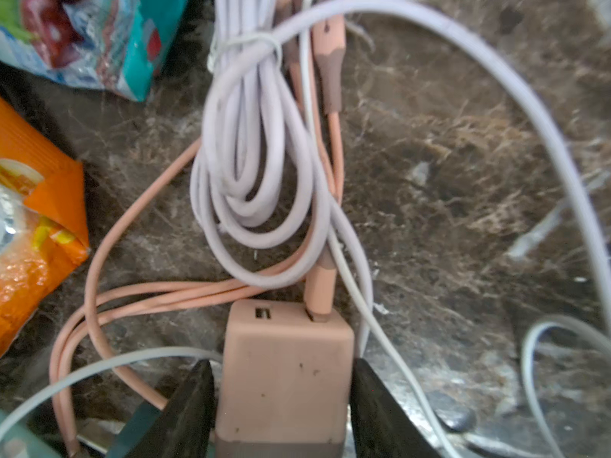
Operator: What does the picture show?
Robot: A gripper is at a peach charger block on a dark marbled surface, with peach and white cables and colorful packets around it.
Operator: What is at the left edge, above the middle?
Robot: It is a shiny orange packet.
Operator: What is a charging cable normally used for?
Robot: It carries power to a device to charge its battery.
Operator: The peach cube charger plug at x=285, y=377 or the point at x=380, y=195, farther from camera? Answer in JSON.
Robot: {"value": "point at x=380, y=195"}
